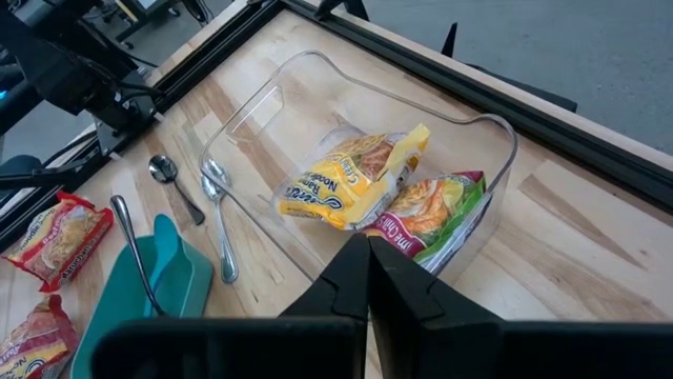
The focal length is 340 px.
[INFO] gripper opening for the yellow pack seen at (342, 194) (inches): 4.5
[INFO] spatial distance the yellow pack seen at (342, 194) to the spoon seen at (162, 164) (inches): 14.7
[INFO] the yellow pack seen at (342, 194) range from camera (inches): 11.0
